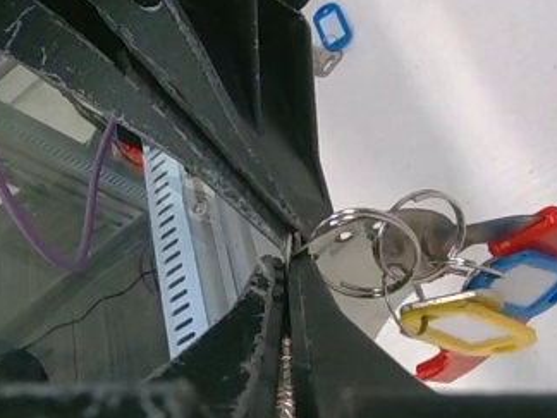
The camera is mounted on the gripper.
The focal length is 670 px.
In this picture, how far from the camera is the spot at pixel <203, 11>?
A: 8 inches B: 4 inches
Answer:
A
Estimate the true distance between the spot at pixel <277, 305> and the spot at pixel <315, 245>.
A: 4 inches B: 2 inches
Answer:
B
What is the distance between the camera and the spot at pixel <315, 245>?
A: 4 inches B: 7 inches
Answer:
B
